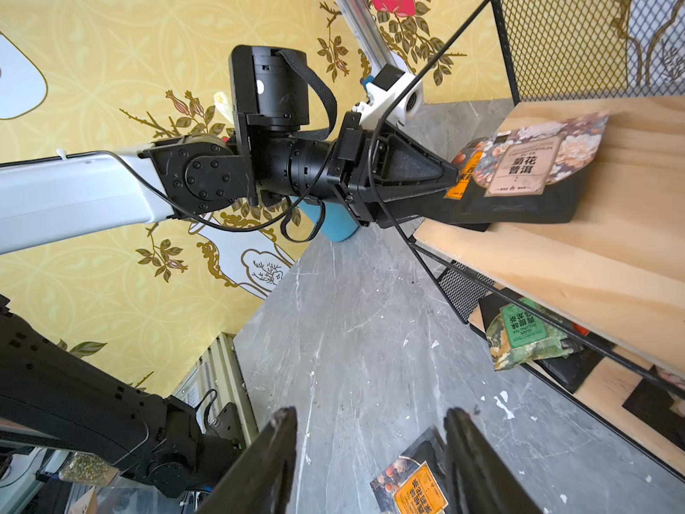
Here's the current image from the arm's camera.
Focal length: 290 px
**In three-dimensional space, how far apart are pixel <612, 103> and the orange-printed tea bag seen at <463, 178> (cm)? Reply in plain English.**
I'd say 11.0 cm.

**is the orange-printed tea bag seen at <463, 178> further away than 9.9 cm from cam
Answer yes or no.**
Yes

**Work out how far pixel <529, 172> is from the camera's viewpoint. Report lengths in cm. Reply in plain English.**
Close to 18.4 cm.

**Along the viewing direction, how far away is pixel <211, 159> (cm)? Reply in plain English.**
25.0 cm from the camera.

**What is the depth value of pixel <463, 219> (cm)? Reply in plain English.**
The camera is 20.3 cm from pixel <463, 219>.

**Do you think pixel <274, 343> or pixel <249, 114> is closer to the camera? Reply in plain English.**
Pixel <249, 114> is nearer the lens.

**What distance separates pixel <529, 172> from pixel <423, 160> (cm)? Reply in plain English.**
Around 7.3 cm, point to point.

